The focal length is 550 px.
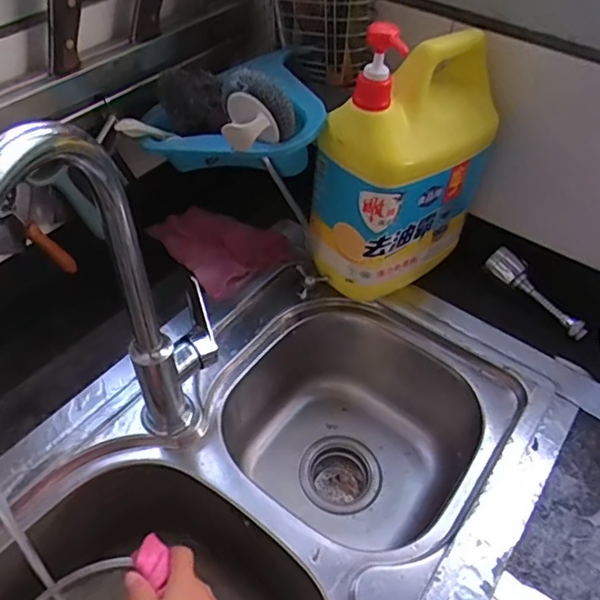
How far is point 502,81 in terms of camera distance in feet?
2.29

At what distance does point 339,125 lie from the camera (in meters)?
0.57

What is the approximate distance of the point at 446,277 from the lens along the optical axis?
78.5 cm

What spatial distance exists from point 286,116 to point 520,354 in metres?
0.40

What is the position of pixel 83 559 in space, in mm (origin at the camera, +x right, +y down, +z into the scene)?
(-250, 299, 637)

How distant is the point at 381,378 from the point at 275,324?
0.19 metres

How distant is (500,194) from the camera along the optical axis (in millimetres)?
839

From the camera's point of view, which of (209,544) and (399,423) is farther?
(399,423)

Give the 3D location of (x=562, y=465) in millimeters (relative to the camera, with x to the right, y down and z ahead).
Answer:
(280, 176, 589)

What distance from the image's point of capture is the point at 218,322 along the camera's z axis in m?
0.70

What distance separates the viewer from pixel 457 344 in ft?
2.29

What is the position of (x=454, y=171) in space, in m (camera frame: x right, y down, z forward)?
(0.170, -0.141, 0.607)

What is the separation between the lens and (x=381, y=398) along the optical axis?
0.80 m

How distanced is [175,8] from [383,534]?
712 mm

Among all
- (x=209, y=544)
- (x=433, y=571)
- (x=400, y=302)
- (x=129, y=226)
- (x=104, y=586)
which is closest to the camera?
(x=129, y=226)

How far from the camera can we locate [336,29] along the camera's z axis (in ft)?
2.11

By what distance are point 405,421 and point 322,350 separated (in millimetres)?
156

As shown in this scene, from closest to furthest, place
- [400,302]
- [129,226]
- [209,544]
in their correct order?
[129,226] < [209,544] < [400,302]

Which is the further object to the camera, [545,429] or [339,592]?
[545,429]

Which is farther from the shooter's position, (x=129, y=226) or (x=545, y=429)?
(x=545, y=429)

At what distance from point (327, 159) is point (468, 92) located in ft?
0.52

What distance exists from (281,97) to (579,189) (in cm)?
38.4

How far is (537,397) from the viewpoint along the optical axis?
644mm
